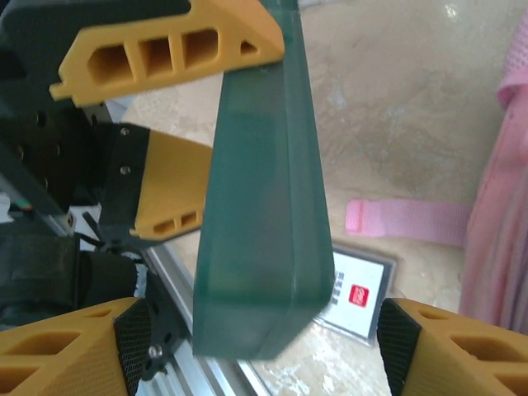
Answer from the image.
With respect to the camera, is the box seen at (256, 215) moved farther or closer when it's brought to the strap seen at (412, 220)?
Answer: farther
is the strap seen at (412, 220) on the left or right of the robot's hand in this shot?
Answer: right
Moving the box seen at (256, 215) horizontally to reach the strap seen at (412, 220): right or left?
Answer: right
